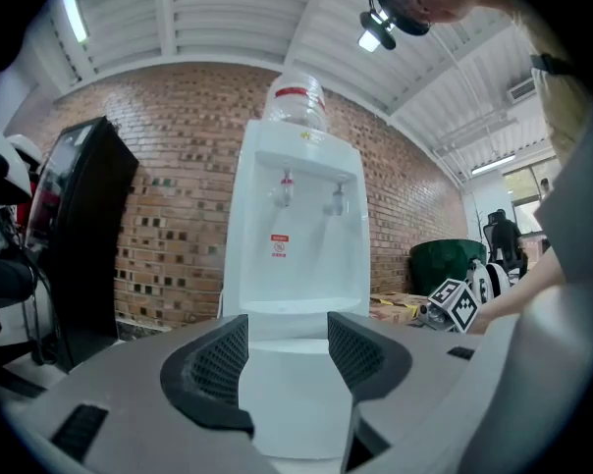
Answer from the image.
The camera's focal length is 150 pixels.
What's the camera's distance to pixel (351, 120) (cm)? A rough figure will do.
~131cm

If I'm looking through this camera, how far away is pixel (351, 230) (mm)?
~321mm

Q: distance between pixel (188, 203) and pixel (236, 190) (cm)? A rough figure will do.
~67cm

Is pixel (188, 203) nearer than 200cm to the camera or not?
yes

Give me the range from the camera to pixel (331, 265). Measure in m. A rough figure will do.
~0.31m

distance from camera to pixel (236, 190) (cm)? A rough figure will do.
~24cm

